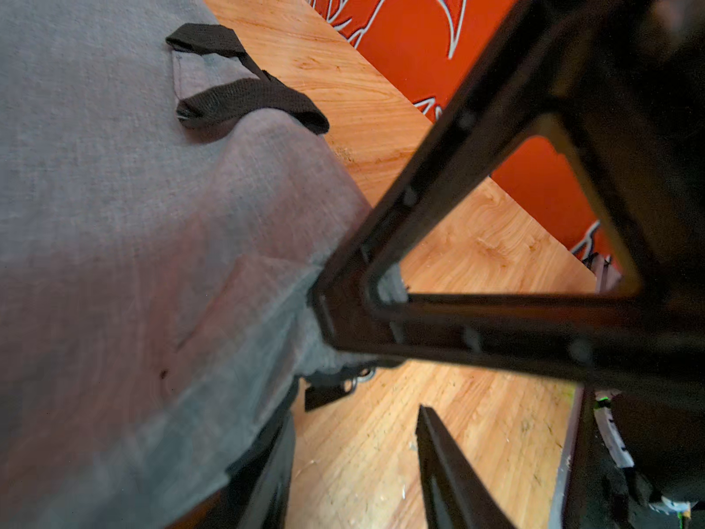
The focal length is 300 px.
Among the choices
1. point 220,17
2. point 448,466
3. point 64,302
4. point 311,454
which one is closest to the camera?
point 448,466

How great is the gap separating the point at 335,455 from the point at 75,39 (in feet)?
0.816

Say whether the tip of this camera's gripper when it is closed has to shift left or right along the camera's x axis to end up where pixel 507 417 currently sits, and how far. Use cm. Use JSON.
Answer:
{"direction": "right", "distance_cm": 10.2}

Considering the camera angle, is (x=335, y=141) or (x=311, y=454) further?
(x=335, y=141)

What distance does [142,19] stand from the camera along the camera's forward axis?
20.4cm

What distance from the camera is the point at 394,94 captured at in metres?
0.460

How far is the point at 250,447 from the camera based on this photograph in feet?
0.247

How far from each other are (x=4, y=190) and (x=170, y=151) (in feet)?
0.199

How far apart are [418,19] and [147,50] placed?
46.6 centimetres

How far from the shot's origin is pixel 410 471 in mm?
149

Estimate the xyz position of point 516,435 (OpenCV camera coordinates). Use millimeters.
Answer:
(104, 101, 191)

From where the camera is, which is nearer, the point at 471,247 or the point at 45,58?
the point at 45,58

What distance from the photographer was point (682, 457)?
0.603 ft

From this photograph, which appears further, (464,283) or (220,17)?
(220,17)

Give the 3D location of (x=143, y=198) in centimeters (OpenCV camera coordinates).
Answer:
(-8.8, -2.6, 12.2)

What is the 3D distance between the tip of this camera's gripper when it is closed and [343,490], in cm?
5.7

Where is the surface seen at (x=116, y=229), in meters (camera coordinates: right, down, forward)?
(-0.089, -0.012, 0.110)

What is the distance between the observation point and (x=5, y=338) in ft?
0.284

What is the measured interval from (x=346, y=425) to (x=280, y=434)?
0.249 feet

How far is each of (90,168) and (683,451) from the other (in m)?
0.346

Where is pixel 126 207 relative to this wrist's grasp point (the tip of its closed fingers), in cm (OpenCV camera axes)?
(-9.0, -7.0, 2.1)

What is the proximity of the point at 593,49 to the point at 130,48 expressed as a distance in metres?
0.241

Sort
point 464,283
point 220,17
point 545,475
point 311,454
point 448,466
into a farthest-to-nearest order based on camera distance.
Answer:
point 220,17 → point 464,283 → point 545,475 → point 311,454 → point 448,466

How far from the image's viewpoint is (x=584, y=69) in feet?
0.156

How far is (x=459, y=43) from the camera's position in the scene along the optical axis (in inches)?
18.28

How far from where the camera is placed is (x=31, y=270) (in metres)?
0.094

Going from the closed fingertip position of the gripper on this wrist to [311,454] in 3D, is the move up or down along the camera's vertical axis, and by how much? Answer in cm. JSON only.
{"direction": "down", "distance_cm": 3.1}
